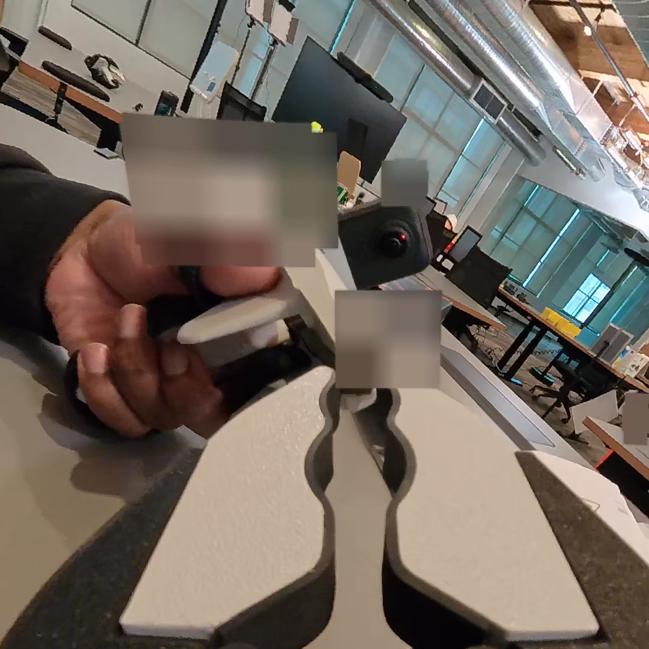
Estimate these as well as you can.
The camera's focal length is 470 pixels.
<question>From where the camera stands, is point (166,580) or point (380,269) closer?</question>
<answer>point (166,580)</answer>
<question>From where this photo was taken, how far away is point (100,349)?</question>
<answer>22 centimetres</answer>
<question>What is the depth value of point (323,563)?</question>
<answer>7 centimetres</answer>
